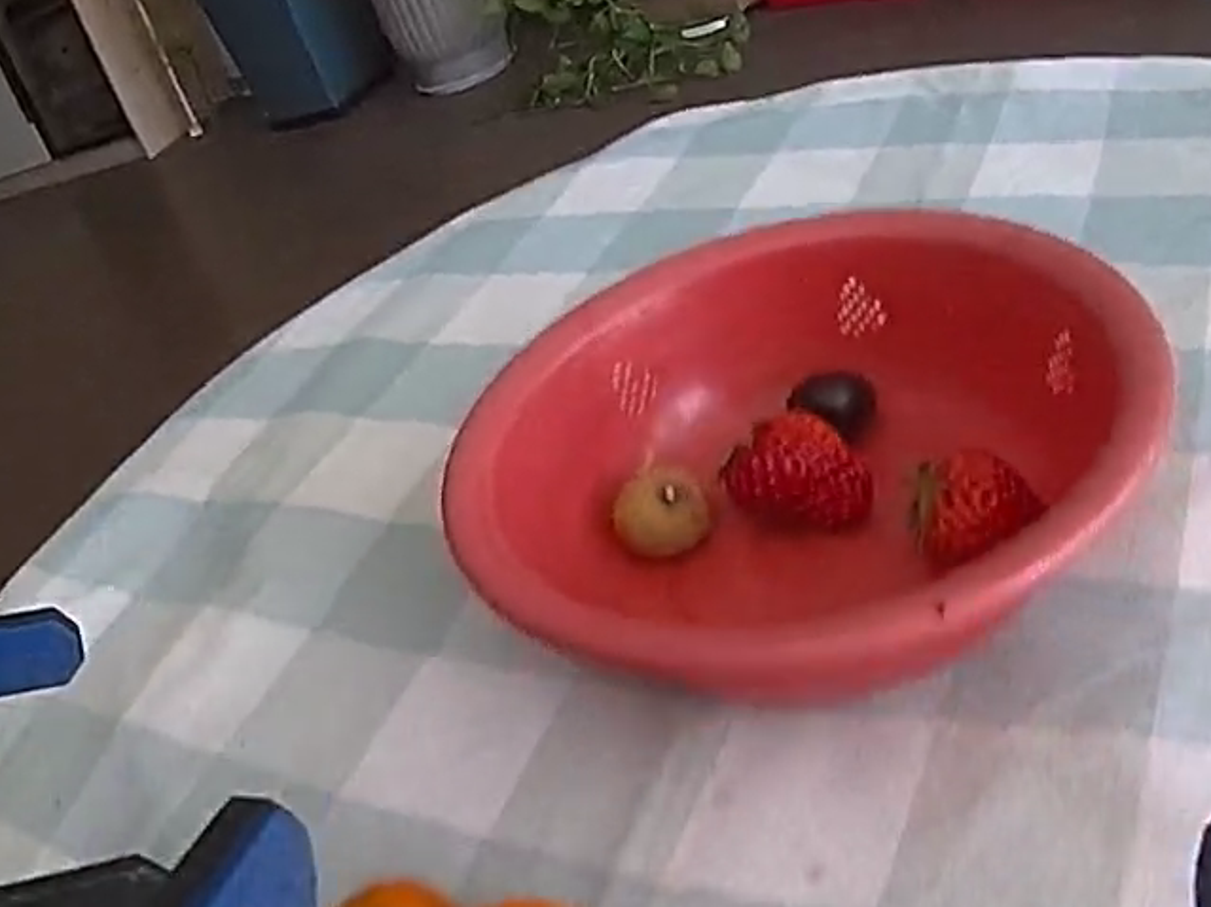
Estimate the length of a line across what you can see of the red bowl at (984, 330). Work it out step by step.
Physical size ≈ 18.6 cm
Edge pixels: (448, 540), (1174, 382)
Size in pixels = √((1174 − 448)² + (540 − 382)²) = 743 px
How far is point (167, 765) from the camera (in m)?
0.337
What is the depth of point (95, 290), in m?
2.222
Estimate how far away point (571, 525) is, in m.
0.339
